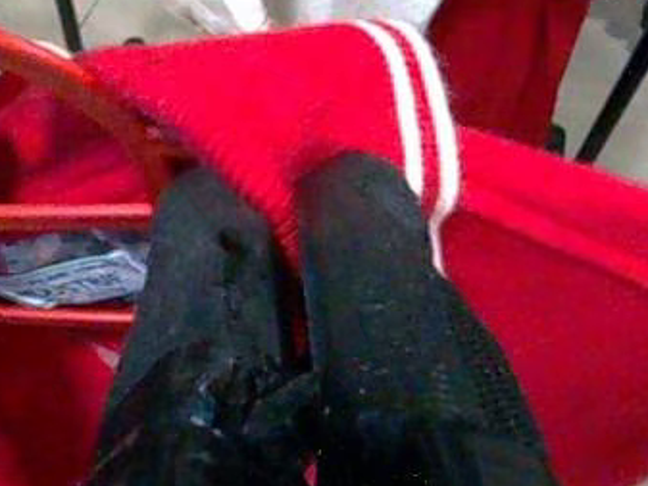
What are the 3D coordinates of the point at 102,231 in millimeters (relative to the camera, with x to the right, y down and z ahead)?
(-41, -2, 142)

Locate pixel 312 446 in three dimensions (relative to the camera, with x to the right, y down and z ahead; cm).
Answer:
(-0.1, 1.6, 6.5)

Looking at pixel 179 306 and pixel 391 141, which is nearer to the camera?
pixel 179 306

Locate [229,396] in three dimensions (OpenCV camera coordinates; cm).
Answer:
(-0.7, 1.2, 6.1)

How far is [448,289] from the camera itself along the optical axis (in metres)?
0.071

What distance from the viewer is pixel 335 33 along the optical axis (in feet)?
0.336

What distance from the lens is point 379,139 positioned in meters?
0.098

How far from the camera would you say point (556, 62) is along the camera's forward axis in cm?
74.3

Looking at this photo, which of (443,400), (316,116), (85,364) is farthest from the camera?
(85,364)

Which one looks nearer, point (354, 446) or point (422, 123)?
point (354, 446)

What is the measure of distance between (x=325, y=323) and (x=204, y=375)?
1.2 centimetres

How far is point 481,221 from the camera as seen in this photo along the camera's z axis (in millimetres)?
128

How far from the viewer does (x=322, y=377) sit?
6.5 centimetres

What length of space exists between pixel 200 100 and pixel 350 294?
0.109 ft

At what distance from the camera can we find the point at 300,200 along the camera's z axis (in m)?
0.079

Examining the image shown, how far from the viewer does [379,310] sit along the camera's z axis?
0.215 ft

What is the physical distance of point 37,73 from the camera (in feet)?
0.330

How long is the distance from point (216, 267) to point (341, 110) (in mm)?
33

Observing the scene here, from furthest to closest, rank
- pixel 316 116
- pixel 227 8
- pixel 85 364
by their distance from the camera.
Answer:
1. pixel 227 8
2. pixel 85 364
3. pixel 316 116

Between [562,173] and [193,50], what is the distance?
6.4 centimetres

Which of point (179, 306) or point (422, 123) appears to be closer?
point (179, 306)

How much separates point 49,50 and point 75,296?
7.0 cm
